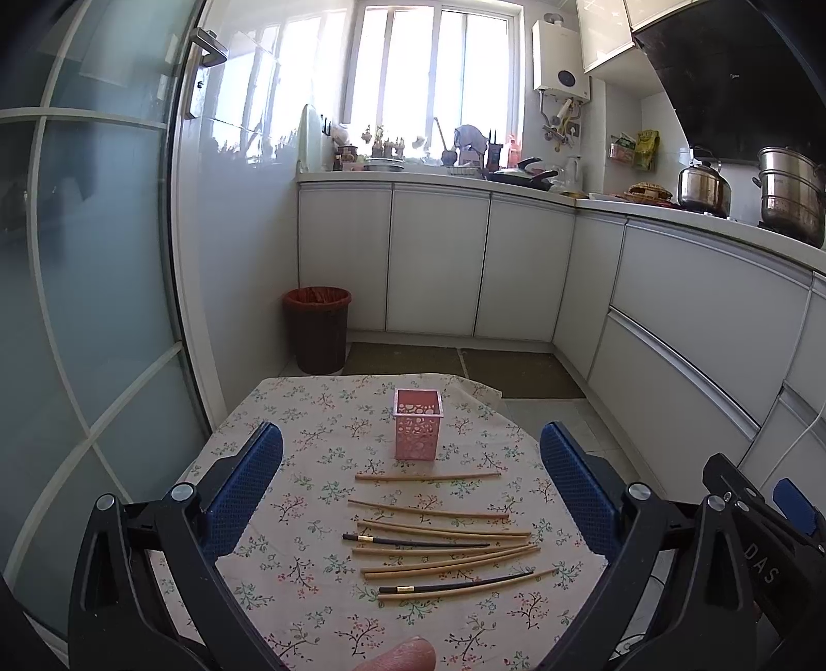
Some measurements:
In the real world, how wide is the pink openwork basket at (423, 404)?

Roughly 6.8 cm.

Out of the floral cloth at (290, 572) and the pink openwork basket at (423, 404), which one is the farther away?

The pink openwork basket is deeper.

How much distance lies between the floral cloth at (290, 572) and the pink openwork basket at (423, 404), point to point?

I get 34.8 cm.

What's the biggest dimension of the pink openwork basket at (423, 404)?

It's 12.1 cm long.

